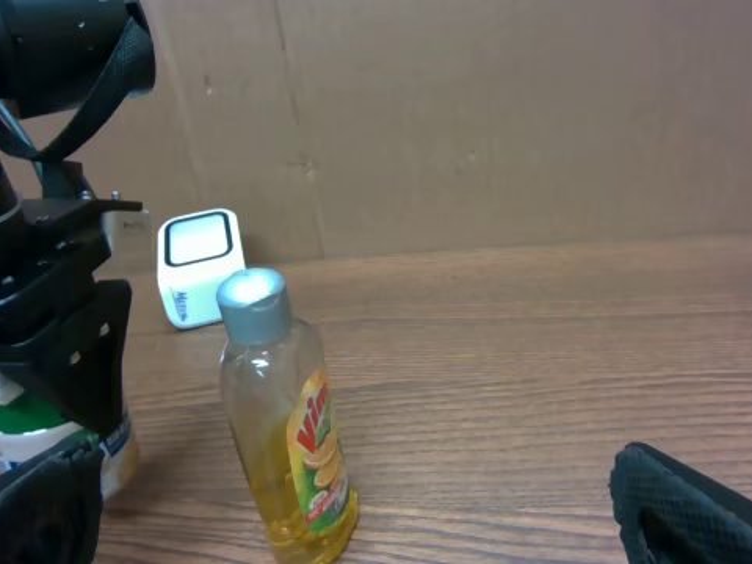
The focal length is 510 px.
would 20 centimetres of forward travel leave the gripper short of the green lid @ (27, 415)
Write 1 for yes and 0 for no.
0

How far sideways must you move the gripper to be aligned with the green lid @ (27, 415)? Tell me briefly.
Maybe 16.0 centimetres to the left.

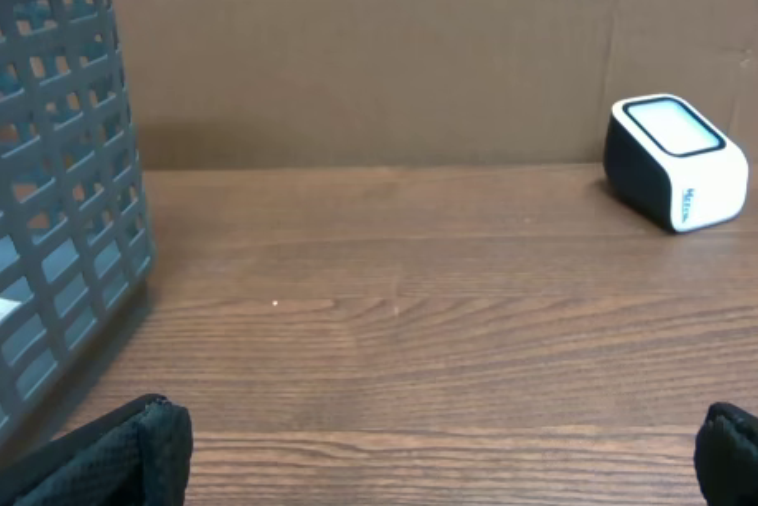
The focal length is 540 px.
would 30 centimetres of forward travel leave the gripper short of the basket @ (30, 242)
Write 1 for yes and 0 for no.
0

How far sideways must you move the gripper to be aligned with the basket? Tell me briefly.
Maybe 19.4 centimetres to the left.

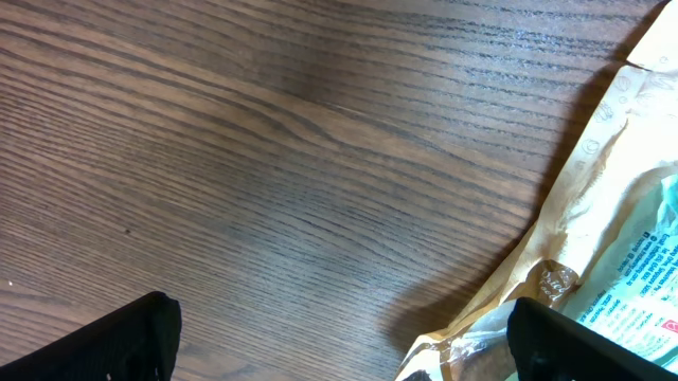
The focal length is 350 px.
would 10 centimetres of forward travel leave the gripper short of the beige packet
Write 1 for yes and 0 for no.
0

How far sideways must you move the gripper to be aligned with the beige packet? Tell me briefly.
Maybe 10.6 centimetres to the right.

